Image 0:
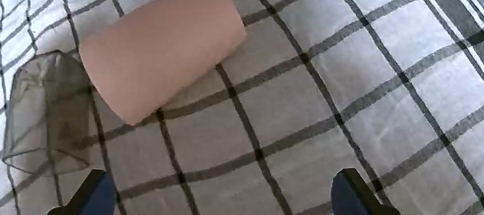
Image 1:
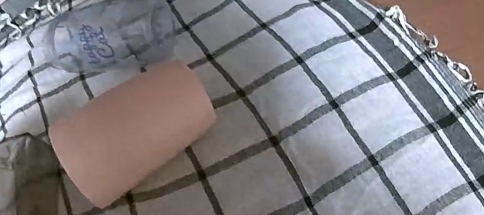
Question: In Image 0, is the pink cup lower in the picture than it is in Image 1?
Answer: no

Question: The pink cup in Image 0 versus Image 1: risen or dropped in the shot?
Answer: risen

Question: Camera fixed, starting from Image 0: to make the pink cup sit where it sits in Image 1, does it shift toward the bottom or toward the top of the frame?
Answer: toward the bottom

